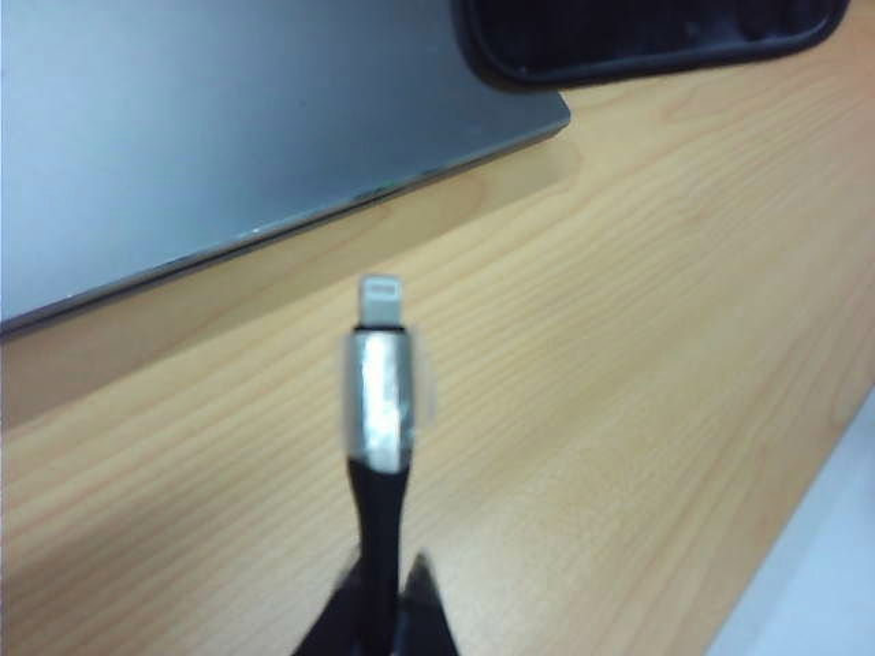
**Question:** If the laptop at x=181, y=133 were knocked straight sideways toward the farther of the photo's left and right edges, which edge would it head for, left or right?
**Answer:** right

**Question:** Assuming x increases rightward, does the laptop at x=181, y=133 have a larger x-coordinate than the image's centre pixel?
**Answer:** no

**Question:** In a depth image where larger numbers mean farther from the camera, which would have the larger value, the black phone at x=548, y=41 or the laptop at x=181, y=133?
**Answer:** the laptop

